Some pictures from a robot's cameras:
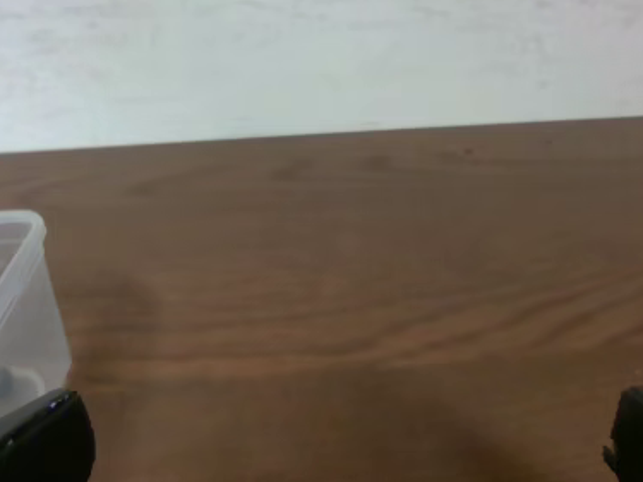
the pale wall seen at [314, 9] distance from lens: 53.3 cm
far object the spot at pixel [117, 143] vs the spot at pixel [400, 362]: The spot at pixel [117, 143]
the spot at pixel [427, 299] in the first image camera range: 37.9 cm
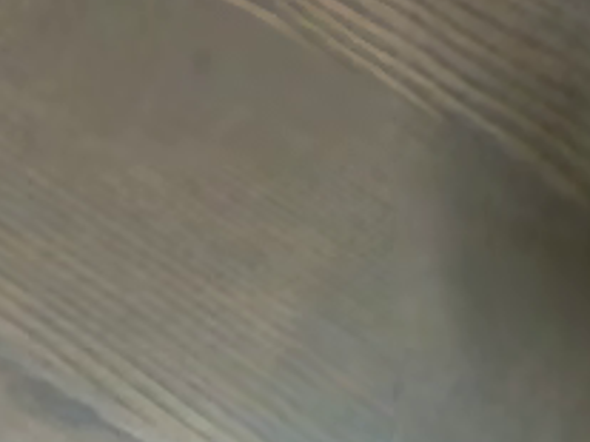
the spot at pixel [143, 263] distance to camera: 41.8 cm
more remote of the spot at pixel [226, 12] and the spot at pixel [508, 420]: The spot at pixel [226, 12]
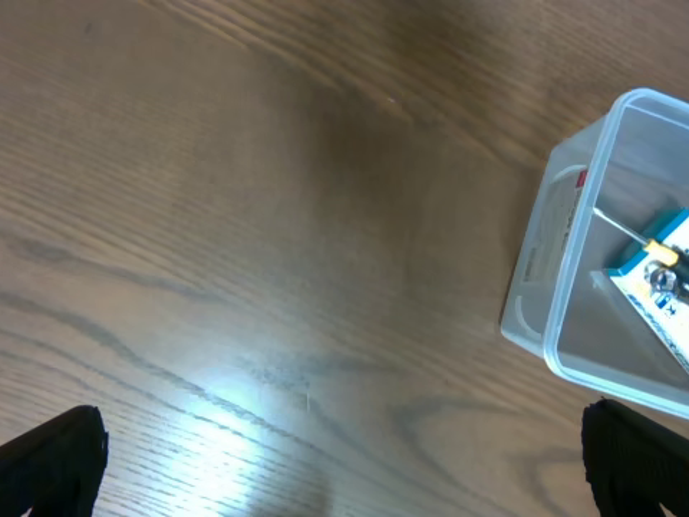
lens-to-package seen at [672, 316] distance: 34.8 cm
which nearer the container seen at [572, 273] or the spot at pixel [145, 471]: The container seen at [572, 273]
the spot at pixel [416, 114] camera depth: 36.6 cm
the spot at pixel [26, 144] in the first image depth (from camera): 59.9 cm
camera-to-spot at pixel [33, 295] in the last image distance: 33.7 cm
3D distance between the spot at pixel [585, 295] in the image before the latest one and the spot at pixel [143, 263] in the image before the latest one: 19.4 cm
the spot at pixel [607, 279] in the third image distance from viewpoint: 37.7 cm
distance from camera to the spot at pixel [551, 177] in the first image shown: 51.3 cm
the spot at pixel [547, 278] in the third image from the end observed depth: 39.1 cm
